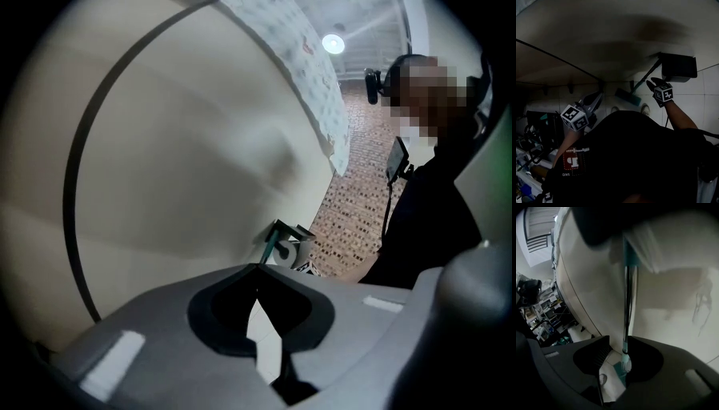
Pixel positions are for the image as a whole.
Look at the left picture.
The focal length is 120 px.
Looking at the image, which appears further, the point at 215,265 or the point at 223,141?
the point at 215,265

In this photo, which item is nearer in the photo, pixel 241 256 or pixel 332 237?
pixel 241 256

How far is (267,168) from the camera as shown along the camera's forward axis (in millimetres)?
302

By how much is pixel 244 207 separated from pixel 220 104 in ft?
0.738

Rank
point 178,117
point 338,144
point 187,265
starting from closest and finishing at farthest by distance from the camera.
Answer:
point 178,117 → point 187,265 → point 338,144

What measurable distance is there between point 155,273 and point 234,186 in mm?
269

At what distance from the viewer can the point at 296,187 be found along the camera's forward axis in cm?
42.4

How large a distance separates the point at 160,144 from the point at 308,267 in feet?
1.417

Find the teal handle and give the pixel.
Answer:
(268, 248)

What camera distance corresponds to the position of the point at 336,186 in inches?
86.22

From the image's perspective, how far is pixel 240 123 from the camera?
0.700 feet

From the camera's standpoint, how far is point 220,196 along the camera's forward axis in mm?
246

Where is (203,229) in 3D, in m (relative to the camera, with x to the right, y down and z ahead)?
(-0.114, 0.054, 0.248)

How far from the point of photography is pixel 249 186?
288 millimetres

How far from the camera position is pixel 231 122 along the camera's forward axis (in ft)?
0.661

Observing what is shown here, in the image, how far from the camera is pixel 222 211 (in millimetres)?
262

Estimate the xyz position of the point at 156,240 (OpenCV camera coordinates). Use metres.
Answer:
(-0.191, 0.069, 0.189)

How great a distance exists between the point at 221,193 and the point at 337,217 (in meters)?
2.375
